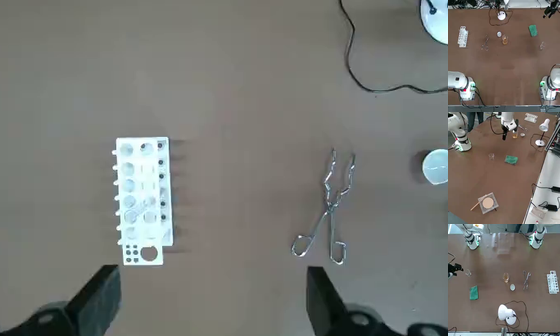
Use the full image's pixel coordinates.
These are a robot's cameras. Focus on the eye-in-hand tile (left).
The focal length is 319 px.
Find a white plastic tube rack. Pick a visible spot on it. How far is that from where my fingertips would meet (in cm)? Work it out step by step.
Where the fingertips would meet: at (215, 270), depth ≈ 15.6 cm
White plastic tube rack: at (141, 200), depth ≈ 54.8 cm
Forward = object depth − fingertip depth = 54.8 − 15.6 = 39.2 cm
Right of the fingertips ≈ -14.7 cm
Down from the fingertips ≈ 0.6 cm
Distance = √(forward² + right² + down²) = √(39.2² + (-14.7)² + 0.6²) = 41.9 cm
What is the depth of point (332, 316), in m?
0.104
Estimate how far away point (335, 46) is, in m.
0.597
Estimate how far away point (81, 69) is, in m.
0.608
